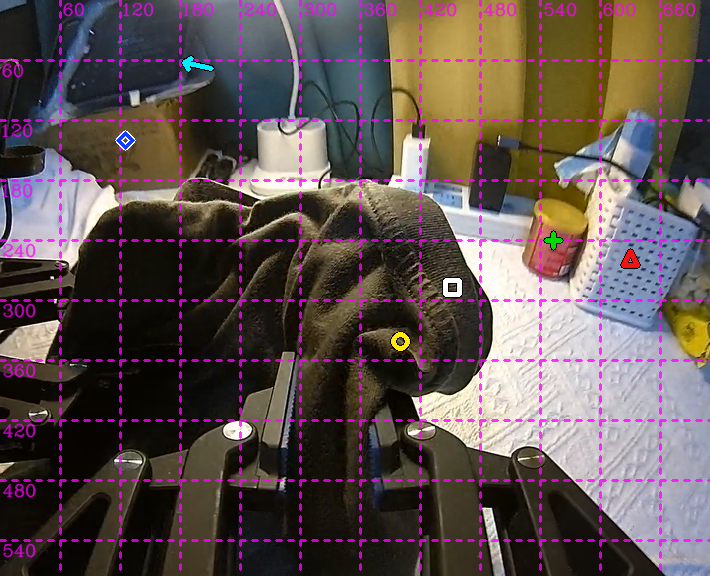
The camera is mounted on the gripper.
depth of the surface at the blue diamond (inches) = 15
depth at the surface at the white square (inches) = 4
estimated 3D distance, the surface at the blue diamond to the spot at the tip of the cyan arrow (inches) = 5
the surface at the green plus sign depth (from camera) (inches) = 12
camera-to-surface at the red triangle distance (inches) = 9
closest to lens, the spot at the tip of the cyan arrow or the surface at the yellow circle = surface at the yellow circle
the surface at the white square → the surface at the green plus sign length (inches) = 10
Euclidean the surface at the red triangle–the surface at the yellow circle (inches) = 10
